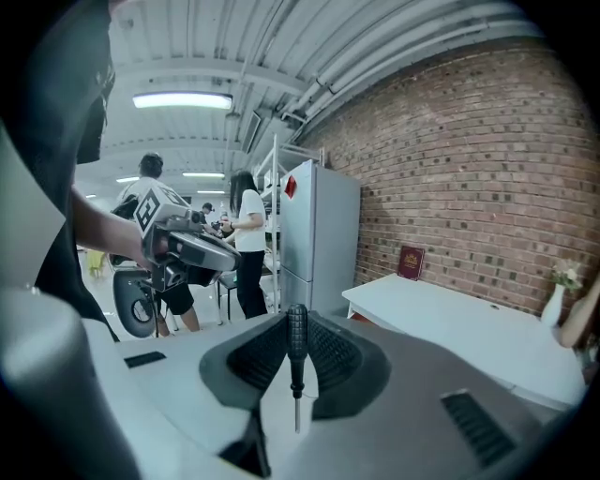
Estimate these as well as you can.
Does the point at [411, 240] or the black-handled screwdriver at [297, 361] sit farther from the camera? the point at [411, 240]
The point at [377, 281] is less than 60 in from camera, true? yes
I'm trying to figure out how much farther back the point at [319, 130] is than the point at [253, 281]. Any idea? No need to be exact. approximately 21 in
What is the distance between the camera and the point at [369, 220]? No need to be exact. approximately 46 in
